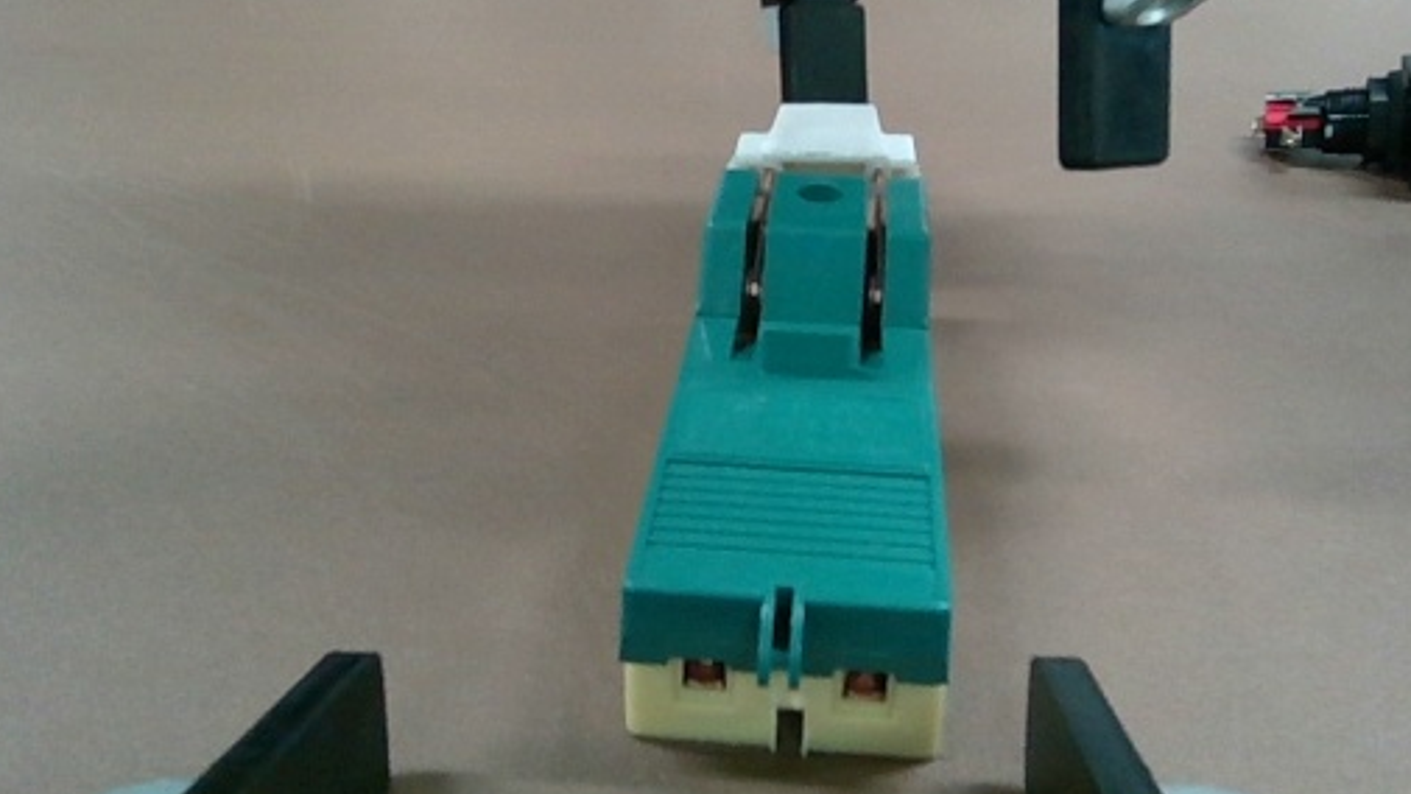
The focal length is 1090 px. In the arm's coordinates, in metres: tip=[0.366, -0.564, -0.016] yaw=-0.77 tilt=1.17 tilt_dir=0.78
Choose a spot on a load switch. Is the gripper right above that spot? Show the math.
Load switch: pixel (794, 465)
Spot straight below the gripper: (709, 715)
Gap right in the image: about 0.012 m
Gap up in the image: about 0.017 m
Image right, in the arm's axes = (cos(yaw), sin(yaw)) = (cos(-0.77), sin(-0.77)) = (0.718, -0.696)
Image up, in the arm's axes = (-sin(yaw), cos(yaw)) = (0.696, 0.718)
Move = gap right * image right + gap up * image up = 0.012 * (0.718, -0.696) + 0.017 * (0.696, 0.718) = (0.020, 0.004) m
Target = tip + move = (0.366, -0.564) + (0.020, 0.004) = (0.386, -0.560) m
Length of the move = sqrt(0.020^2 + 0.004^2) = 0.02040 m
Lined up (within 0.02 m)? 0.02040 >= 0.02, so no
